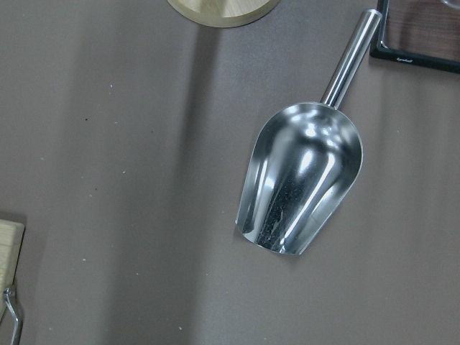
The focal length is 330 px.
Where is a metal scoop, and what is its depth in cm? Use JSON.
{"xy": [304, 168], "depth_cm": 31.7}
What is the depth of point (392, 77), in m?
0.351
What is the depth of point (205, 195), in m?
0.343
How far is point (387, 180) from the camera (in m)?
0.343
